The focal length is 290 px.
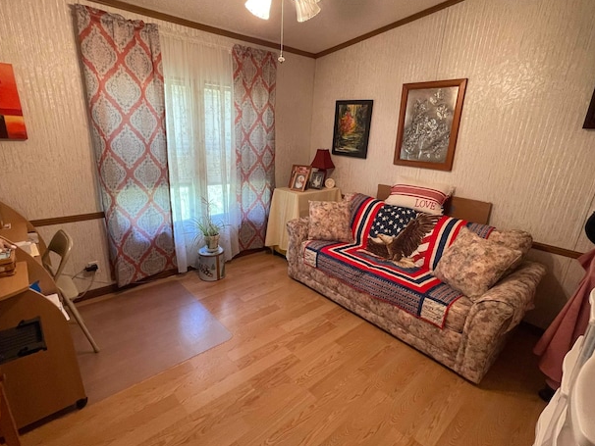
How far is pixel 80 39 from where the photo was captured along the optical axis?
214cm

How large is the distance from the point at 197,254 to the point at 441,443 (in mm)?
2548

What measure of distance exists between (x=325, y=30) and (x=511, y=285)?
2768 millimetres

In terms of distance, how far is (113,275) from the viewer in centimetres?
267

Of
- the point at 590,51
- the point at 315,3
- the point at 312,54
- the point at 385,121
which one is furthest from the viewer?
the point at 312,54

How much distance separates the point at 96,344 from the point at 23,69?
196cm

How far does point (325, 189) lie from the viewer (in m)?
3.52

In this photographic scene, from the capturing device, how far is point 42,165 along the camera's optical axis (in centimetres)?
219

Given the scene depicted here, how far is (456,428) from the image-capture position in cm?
152

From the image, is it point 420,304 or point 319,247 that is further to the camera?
point 319,247

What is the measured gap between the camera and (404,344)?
7.00ft

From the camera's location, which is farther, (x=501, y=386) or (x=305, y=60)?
(x=305, y=60)

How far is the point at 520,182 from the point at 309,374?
83.6 inches

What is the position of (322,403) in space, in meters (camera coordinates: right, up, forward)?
(0.14, -1.02, 1.64)

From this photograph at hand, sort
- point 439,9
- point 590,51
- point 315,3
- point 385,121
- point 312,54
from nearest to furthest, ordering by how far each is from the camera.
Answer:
point 315,3 < point 590,51 < point 439,9 < point 385,121 < point 312,54

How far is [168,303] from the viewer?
8.37 ft

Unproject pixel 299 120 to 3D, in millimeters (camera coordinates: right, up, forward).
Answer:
(33, 1291, 3659)

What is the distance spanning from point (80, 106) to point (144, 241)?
3.94 ft

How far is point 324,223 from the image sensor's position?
9.27 ft

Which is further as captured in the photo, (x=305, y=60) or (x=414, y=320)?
(x=305, y=60)

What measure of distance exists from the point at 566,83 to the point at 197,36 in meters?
2.93

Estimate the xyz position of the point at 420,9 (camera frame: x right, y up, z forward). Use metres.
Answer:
(1.08, 1.87, 2.54)

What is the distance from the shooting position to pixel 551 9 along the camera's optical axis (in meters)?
1.98
